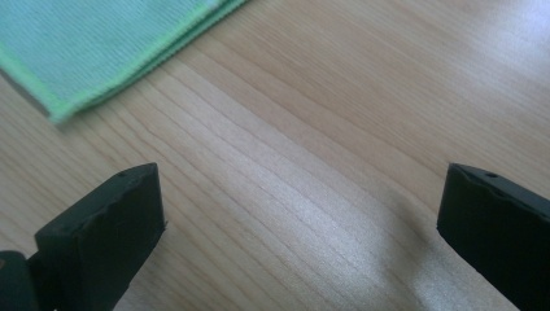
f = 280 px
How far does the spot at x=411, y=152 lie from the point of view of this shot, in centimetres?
11.8 cm
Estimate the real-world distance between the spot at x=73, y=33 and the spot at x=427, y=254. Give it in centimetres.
18.6 cm
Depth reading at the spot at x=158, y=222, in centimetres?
8.0 cm
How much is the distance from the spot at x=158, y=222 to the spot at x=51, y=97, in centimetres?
8.2 cm
